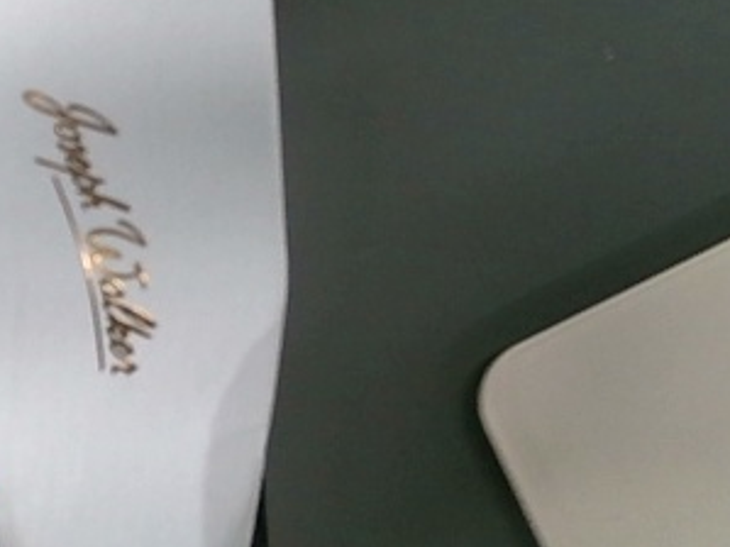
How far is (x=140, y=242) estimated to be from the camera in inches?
4.03

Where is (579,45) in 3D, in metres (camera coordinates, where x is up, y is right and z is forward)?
(0.125, 0.115, 0.529)

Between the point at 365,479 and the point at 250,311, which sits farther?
the point at 365,479

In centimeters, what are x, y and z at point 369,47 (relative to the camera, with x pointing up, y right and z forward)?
(12.1, 0.2, 50.8)

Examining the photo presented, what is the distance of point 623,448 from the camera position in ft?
1.852

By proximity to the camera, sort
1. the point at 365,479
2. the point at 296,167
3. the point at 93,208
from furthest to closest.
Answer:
the point at 365,479 → the point at 296,167 → the point at 93,208

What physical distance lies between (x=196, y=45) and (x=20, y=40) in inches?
0.74

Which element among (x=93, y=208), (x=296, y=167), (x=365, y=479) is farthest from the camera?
(x=365, y=479)

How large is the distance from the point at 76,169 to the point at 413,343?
443 mm

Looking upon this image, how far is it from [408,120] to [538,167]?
0.076 m

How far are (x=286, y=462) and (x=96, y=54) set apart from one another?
45.5 centimetres

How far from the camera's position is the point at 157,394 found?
10.6cm

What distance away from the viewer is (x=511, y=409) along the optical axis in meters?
0.550

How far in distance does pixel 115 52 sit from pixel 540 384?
1.565 feet

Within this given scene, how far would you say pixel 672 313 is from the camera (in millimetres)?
558

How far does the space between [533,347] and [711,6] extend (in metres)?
0.210

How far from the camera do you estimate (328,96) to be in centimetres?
50.7

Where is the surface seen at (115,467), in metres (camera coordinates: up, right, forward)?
(-0.022, -0.028, 0.106)

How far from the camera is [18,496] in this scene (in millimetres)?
105

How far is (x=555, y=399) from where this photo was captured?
0.553m

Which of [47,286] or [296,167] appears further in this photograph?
[296,167]

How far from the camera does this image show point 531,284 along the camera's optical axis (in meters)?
0.544

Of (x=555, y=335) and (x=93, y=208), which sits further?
(x=555, y=335)
